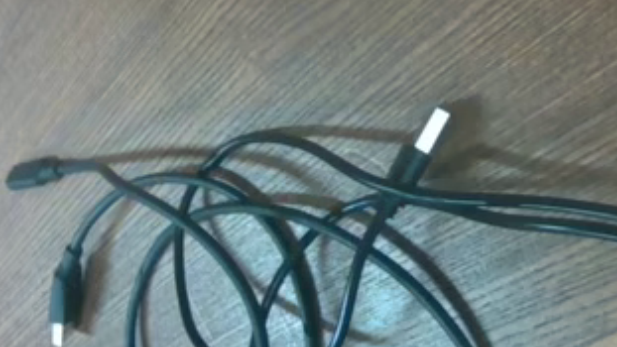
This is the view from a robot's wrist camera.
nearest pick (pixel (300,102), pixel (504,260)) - pixel (504,260)
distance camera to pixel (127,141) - 27.0 centimeters
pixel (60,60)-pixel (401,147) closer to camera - pixel (401,147)
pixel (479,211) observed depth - 17.3 centimeters
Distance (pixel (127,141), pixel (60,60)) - 5.4 centimeters
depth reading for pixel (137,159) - 26.6 centimeters
